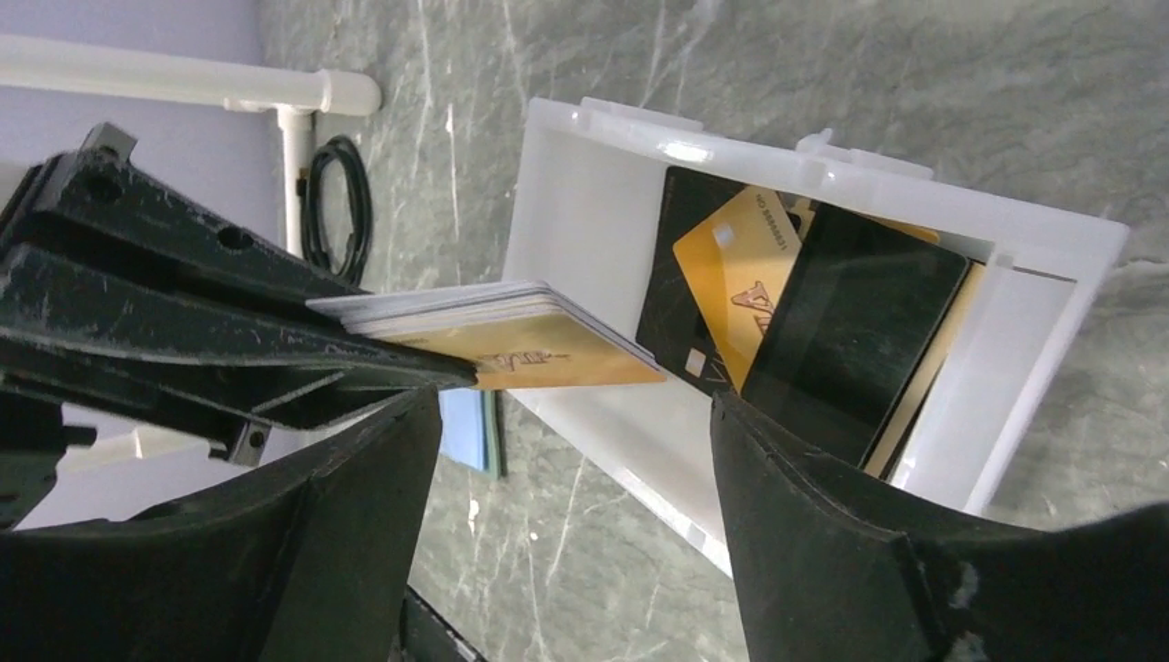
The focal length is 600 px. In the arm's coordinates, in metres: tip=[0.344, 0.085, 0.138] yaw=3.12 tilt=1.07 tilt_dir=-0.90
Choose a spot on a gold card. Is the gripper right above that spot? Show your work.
Gold card: at (736, 254)
Spot straight below the gripper: (816, 353)
Error right in the image ~ -0.036 m
Error up in the image ~ 0.037 m
Image right, in the arm's axes = (cos(yaw), sin(yaw)) = (cos(3.12), sin(3.12)) = (-1.000, 0.022)
Image up, in the arm's axes = (-sin(yaw), cos(yaw)) = (-0.022, -1.000)
Move = error right * image right + error up * image up = -0.036 * (-1.000, 0.022) + 0.037 * (-0.022, -1.000) = (0.035, -0.038) m
Goal = tip + move = (0.344, 0.085) + (0.035, -0.038) = (0.379, 0.047) m
Distance to move = sqrt(0.035**2 + (-0.038)**2) = 0.052 m
Lined up (within 0.02 m)? 0.052 >= 0.02, so no
